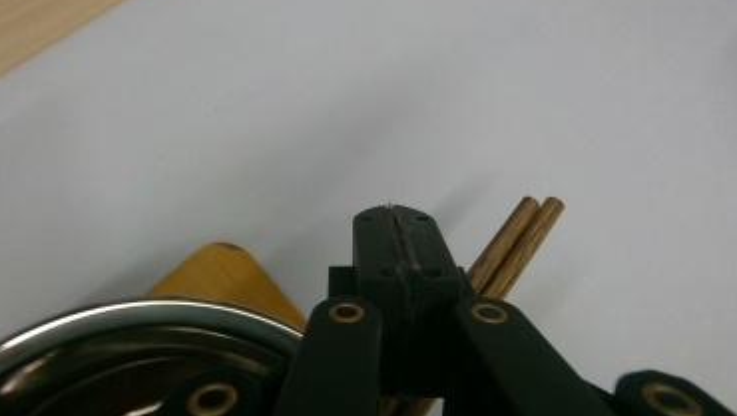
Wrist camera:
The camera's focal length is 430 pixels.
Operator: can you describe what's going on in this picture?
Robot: a dark gripper with its jaws closed is reaching over a pale, plain surface. there's a shiny round metal dish at the lower left with a yellowish-brown piece poking out from behind it, and a pair of thin brown sticks lies to the right of the jaws. a bit of light wood-look surface shows in the top left corner.
Operator: distance from camera to the surface at (522,178)? (Unit: cm) Just the number.
Robot: 17.2
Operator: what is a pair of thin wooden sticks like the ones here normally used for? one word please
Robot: eating
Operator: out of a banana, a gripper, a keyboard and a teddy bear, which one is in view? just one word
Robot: gripper
Operator: Give an estimate of the distance between the point at pixel (222,275) and the surface at (522,178). (Unit: cm) Just the number.
Robot: 11.9
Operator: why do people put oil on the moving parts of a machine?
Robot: it cuts down friction so the parts move smoothly and wear out more slowly.
